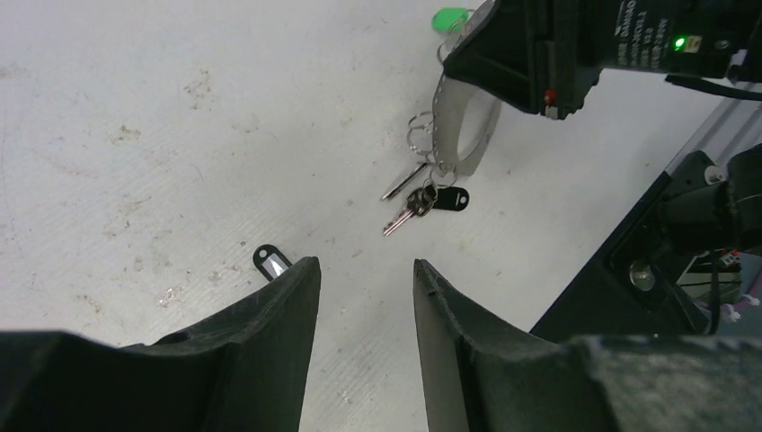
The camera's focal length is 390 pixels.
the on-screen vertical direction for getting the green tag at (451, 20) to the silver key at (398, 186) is down
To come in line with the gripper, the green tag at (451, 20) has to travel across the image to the left.
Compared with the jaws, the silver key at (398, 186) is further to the right in the image.
